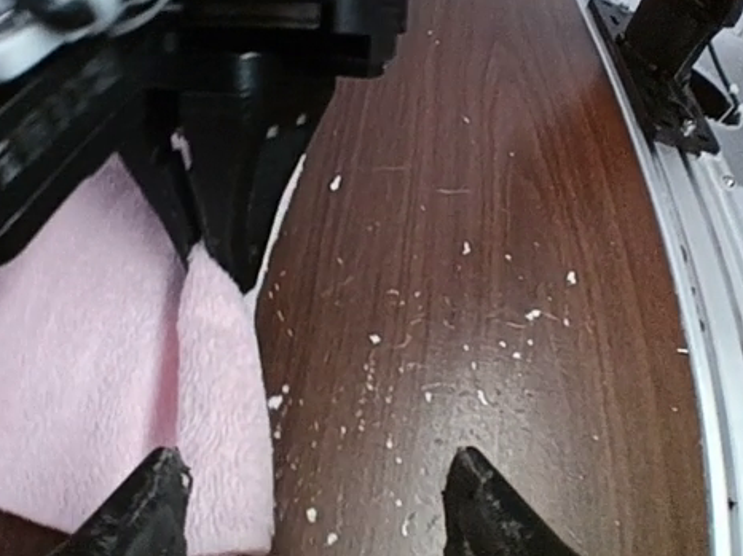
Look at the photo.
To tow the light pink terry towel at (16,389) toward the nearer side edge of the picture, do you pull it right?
No.
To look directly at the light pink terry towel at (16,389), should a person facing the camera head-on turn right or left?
Right.
